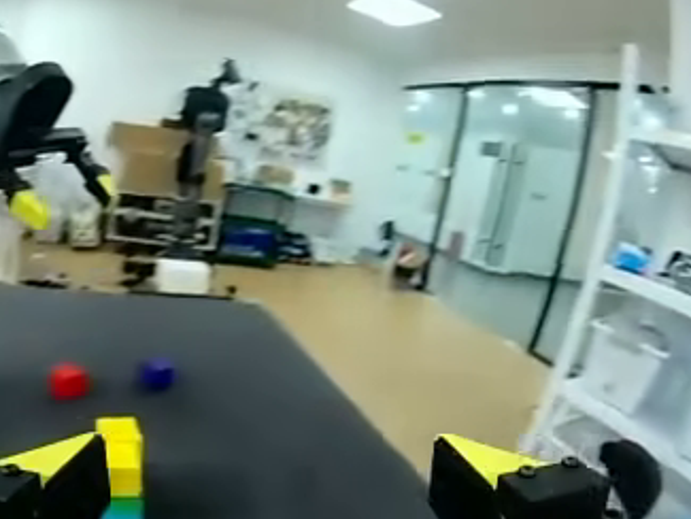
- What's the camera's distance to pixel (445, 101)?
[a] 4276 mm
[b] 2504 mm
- a
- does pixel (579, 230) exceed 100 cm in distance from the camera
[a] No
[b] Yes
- b
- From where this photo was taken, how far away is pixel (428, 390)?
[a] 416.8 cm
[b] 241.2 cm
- b
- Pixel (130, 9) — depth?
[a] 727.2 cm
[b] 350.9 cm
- b
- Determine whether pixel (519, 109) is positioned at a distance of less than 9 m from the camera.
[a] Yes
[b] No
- a
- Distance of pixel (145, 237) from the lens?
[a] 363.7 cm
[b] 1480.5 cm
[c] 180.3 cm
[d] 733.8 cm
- a
